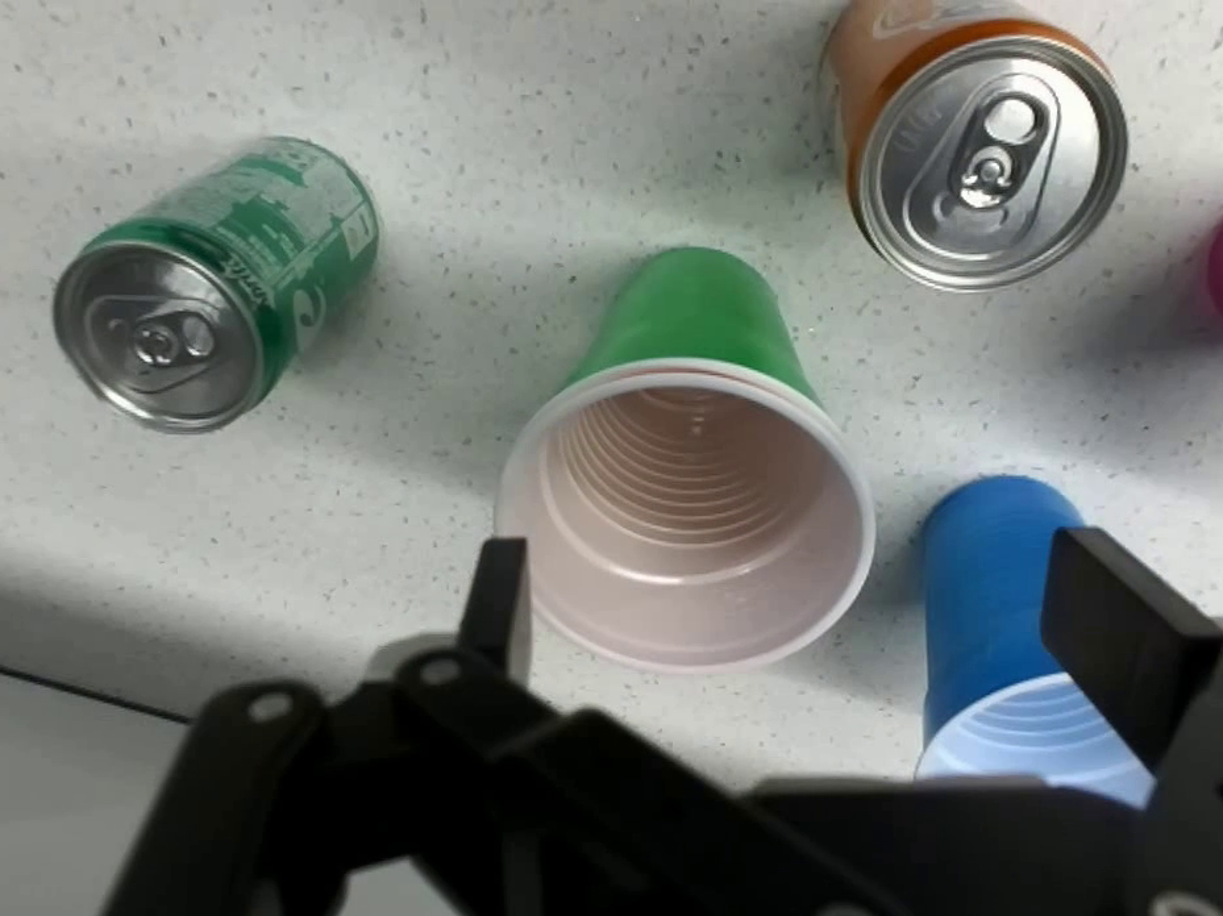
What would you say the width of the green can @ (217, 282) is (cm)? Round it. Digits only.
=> 6
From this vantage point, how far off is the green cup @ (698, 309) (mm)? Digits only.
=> 257
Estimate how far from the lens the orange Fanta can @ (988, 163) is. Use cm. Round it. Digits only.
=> 20
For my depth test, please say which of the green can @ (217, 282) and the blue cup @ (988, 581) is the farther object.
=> blue cup
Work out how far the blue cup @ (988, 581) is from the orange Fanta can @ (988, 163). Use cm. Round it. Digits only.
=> 16
